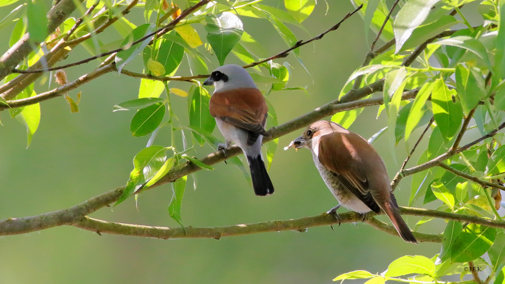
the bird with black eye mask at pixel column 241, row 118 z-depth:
655 millimetres.
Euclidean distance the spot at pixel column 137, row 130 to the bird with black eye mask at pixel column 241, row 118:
199 millimetres.
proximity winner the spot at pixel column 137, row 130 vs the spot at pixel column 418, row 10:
The spot at pixel column 418, row 10.
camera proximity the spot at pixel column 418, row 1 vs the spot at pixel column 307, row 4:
The spot at pixel column 418, row 1.
